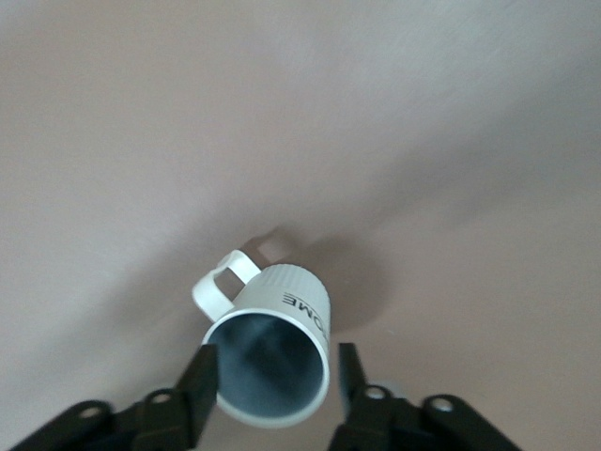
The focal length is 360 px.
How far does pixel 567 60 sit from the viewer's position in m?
0.25

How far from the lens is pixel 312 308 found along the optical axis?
22.5 centimetres

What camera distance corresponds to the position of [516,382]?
31.0 cm

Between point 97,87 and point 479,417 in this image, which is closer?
point 479,417

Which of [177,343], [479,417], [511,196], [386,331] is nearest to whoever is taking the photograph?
[479,417]

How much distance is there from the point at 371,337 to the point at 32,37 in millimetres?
371

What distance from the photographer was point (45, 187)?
1.042 ft

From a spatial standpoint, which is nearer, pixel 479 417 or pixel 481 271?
pixel 479 417

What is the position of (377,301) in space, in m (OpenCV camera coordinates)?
(0.063, 0.063, 0.308)

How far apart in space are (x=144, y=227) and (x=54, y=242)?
91mm

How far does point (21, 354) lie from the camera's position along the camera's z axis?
0.36 m

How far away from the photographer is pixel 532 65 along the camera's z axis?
254 mm

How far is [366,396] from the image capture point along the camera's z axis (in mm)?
113

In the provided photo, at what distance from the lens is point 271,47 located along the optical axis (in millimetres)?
273

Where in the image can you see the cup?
(271, 357)

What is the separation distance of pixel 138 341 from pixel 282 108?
0.25 m

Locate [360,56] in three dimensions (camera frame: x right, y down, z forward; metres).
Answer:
(0.042, -0.126, 0.267)

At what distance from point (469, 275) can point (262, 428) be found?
23.1cm
